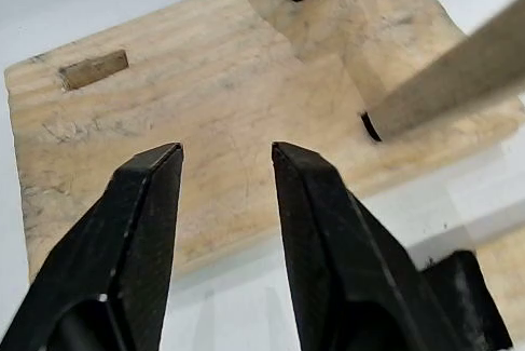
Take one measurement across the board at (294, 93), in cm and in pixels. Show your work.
True size ≈ 24.5 cm
Edge pixels: (22, 198), (459, 30)
Apparent size = √((459 − 22)² + (198 − 30)²) = 468 px
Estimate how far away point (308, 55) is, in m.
0.188
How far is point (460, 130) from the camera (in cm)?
16.8
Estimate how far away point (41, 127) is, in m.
0.187
